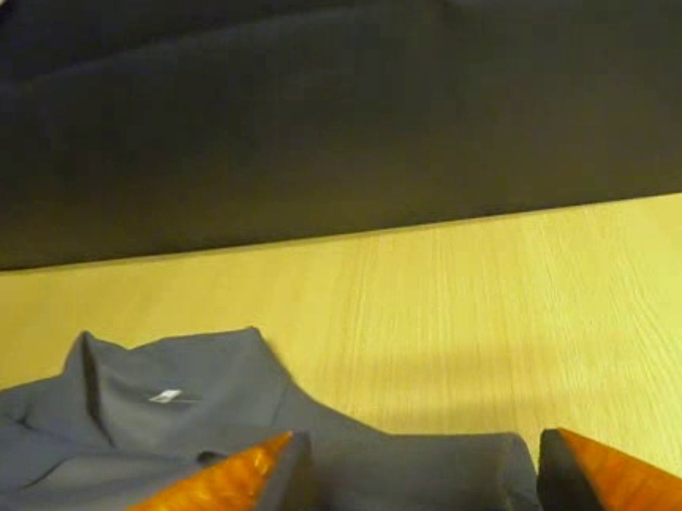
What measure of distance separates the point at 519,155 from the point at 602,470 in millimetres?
315

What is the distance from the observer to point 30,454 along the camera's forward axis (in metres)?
0.33

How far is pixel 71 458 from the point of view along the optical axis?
31.8 centimetres

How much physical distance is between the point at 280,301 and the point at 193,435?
154 millimetres

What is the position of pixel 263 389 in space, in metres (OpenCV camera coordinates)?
(-0.053, 0.102, 0.327)

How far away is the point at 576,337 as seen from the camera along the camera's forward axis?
31.2 cm

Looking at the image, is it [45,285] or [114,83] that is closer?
[114,83]

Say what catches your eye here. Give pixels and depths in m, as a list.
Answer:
- worktop (532, 309): 0.345 m

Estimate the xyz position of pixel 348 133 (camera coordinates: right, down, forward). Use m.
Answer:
(0.005, -0.102, 0.365)

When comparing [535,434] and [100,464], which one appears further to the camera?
[100,464]

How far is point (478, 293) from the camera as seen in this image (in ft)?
1.22

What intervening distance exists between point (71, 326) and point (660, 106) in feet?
1.93

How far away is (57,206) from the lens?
460mm

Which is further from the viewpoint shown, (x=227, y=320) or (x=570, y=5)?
(x=227, y=320)

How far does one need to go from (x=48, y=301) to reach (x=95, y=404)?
0.23 meters

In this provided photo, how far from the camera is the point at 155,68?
12.66 inches

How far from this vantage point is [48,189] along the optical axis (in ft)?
1.43

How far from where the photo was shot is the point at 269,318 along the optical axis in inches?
16.19
